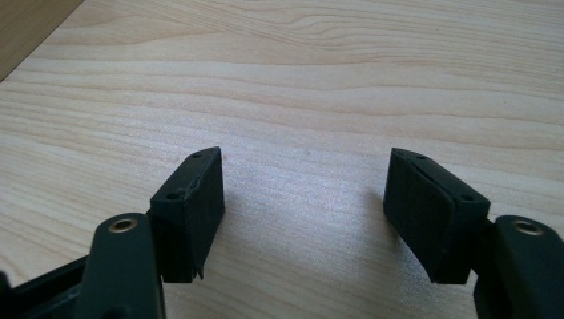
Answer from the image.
Between the spot at (274, 24) and the spot at (88, 181), the lens is nearest to the spot at (88, 181).
The spot at (88, 181) and the spot at (87, 209) are 0.012m apart.
The distance between the lens and the spot at (100, 97) is 0.132m.
In this image, the depth of the spot at (189, 108) is roughly 0.129m.
The range from the camera to the spot at (350, 157) is 0.117m.
The depth of the spot at (246, 132) is 0.123m.
The spot at (100, 97) and the spot at (274, 24) are 0.095m apart.
